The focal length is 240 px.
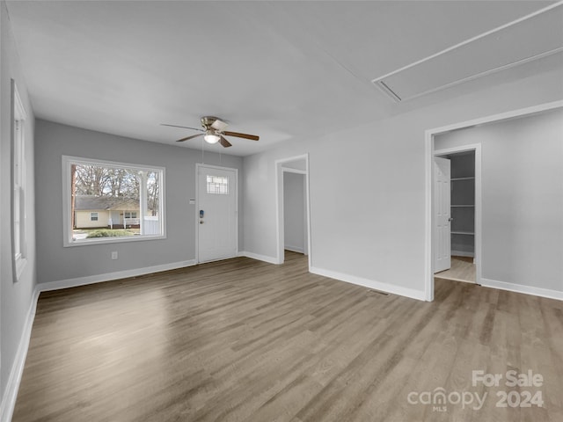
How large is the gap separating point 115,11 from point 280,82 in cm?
141

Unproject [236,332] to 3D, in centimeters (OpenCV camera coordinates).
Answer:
(-45, 121, 241)

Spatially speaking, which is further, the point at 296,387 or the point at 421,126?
the point at 421,126

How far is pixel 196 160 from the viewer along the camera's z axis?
5.33 m

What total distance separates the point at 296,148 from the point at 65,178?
12.7 feet

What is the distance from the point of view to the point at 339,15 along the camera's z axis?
164 centimetres

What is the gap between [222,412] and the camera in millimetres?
1474

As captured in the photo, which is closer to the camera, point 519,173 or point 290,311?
point 290,311

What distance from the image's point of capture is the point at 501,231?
3.64m

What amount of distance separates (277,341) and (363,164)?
2.81m

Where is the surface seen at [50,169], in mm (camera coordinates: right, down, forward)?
(-3505, -634, 3686)

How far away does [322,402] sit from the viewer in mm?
1547

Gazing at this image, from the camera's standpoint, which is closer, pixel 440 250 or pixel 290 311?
pixel 290 311

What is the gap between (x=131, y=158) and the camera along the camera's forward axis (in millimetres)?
4488

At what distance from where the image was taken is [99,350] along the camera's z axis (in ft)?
7.01

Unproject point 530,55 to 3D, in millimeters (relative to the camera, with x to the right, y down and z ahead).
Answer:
(2118, -1319, 2062)

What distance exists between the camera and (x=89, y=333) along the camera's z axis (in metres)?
2.42

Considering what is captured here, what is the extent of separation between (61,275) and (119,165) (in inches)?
77.9

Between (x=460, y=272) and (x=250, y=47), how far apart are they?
494 cm

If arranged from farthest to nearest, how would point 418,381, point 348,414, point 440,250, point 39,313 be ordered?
point 440,250 > point 39,313 > point 418,381 > point 348,414

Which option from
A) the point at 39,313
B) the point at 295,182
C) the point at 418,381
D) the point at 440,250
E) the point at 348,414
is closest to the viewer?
the point at 348,414

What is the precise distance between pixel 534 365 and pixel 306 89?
3139mm

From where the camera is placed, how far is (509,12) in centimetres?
160
